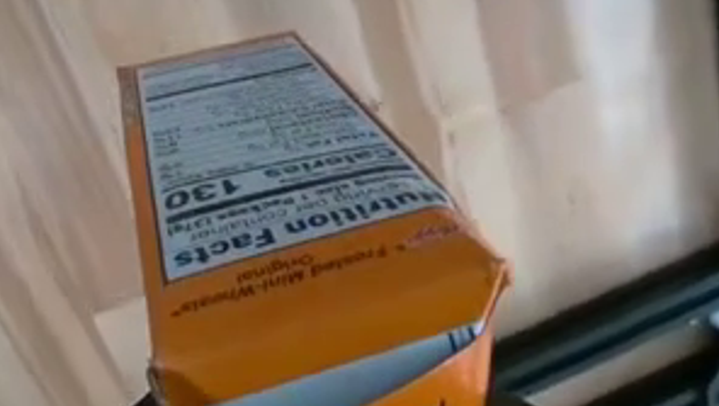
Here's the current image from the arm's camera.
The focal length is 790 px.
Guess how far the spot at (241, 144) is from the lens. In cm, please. 11.9
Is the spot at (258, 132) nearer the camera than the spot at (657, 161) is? yes
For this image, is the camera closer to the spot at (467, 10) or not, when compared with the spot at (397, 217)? no
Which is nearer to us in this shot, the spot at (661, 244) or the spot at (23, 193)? spot at (23, 193)
